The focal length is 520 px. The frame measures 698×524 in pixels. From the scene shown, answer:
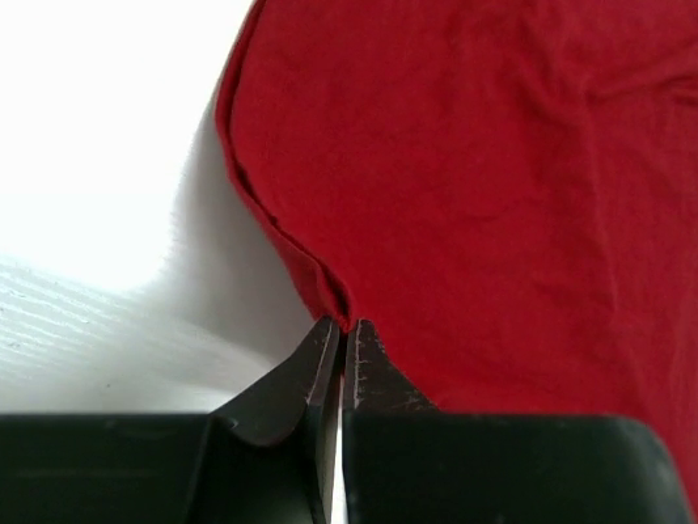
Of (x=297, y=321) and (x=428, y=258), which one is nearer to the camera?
(x=297, y=321)

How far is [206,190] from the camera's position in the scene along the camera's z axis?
0.20m

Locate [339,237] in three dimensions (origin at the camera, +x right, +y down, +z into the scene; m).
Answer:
(-0.004, -0.011, 0.239)

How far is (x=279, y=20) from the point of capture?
0.672ft

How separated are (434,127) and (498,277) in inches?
3.85

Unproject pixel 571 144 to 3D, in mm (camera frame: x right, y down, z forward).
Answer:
(134, -71, 306)

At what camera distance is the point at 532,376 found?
0.33 m

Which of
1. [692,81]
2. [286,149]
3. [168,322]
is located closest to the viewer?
[168,322]

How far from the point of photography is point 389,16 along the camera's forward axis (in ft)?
0.78

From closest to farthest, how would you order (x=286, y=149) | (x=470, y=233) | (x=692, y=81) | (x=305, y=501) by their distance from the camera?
(x=305, y=501), (x=286, y=149), (x=470, y=233), (x=692, y=81)

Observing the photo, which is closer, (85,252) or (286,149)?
(85,252)

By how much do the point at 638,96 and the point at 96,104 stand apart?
0.36 metres

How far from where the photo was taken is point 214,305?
0.20 metres

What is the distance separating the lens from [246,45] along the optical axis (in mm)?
200

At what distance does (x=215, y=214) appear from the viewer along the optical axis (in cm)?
19.9

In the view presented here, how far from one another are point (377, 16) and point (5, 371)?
202 mm

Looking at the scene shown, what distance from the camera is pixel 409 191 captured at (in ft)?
0.84

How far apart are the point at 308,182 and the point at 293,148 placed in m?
0.02

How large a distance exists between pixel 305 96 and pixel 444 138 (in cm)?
8.1

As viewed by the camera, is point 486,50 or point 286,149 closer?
point 286,149

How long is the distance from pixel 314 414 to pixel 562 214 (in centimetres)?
27.7

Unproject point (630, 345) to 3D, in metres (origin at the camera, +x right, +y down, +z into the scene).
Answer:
(0.216, 0.064, 0.385)

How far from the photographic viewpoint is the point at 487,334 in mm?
300
